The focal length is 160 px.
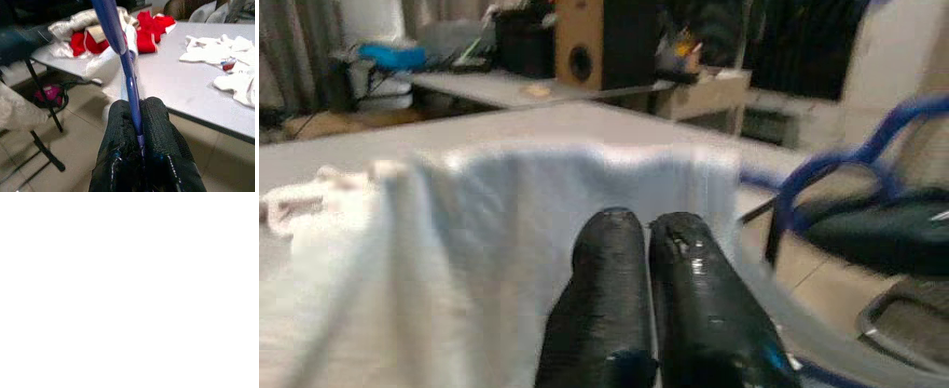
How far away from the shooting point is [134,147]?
0.213ft

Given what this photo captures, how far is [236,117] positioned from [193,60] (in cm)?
26.0

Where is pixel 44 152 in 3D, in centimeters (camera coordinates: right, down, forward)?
(-57.1, 39.4, 108.9)

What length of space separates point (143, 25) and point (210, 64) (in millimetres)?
322

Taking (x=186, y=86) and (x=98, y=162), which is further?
(x=186, y=86)

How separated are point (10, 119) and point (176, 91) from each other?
75.4 centimetres

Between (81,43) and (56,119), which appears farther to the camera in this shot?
(56,119)

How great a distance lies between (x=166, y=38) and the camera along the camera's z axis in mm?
771

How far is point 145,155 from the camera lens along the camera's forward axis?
6.5 cm

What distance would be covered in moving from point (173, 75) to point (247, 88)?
0.595 ft

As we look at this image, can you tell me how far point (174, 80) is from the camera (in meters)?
0.46

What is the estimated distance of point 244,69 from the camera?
1.419 ft

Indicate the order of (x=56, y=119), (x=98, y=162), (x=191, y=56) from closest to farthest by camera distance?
(x=98, y=162) → (x=191, y=56) → (x=56, y=119)

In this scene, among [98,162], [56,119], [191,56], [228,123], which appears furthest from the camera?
[56,119]

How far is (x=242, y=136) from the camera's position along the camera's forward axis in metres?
0.29

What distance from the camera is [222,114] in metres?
0.34

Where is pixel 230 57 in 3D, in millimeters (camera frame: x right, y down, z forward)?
(311, -111, 487)

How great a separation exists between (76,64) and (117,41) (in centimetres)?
57.9

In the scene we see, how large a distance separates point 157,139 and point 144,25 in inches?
27.09

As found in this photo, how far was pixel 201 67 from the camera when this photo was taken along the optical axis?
0.50m

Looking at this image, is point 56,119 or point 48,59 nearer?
point 48,59

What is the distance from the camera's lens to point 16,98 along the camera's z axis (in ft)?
2.63

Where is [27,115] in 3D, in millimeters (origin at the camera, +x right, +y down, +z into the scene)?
(-526, 113, 833)
